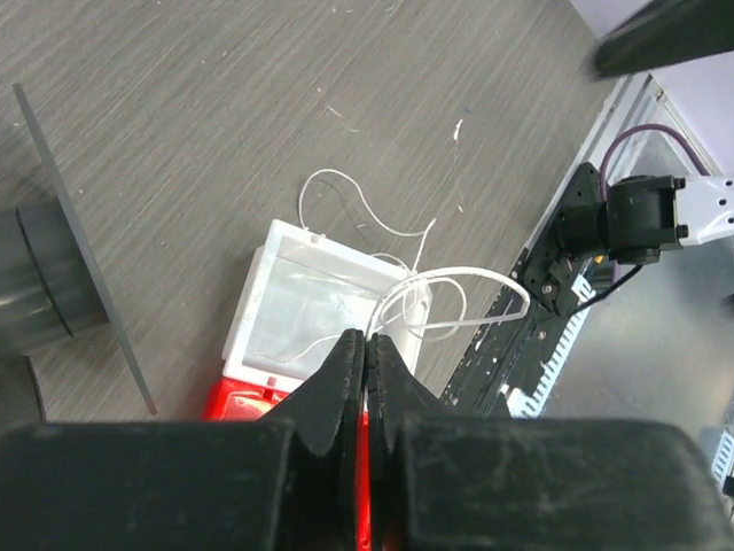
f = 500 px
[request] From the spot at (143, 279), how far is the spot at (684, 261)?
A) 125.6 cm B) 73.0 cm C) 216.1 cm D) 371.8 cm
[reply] B
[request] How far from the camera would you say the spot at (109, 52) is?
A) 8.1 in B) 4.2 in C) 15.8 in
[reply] C
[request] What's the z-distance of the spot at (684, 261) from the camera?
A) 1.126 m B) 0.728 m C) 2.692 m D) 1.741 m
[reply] B
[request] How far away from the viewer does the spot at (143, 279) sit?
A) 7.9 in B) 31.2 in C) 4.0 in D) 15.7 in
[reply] D
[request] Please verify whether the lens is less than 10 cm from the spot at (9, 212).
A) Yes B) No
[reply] B
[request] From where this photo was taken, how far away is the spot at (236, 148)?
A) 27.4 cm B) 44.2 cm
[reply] B
